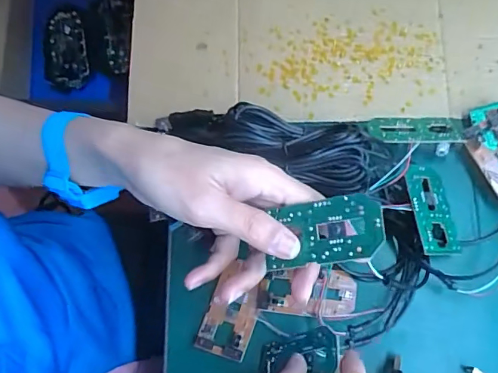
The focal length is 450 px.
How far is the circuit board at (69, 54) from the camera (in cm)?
56.9
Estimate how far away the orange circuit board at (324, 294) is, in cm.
32.7
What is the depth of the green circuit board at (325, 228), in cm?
25.0
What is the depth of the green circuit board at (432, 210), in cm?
32.7
